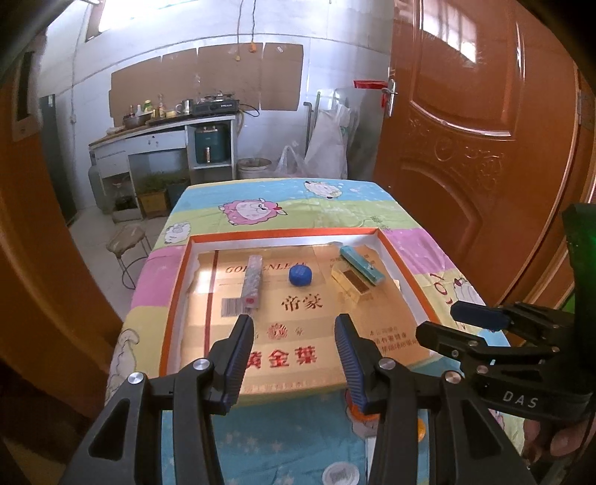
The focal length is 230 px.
Which is farther out, the kitchen counter at (164, 142) or the surface at (453, 309)? Answer: kitchen counter at (164, 142)
Which is farther out, the teal lighter at (362, 265) or the silver wrapped bar at (252, 282)? Answer: teal lighter
Which is farther out, the orange-rimmed cardboard tray at (175, 295) or the blue round cap at (300, 275)? Answer: blue round cap
Which is farther out, the stool at (127, 239) or the gold box at (352, 285)? Answer: stool
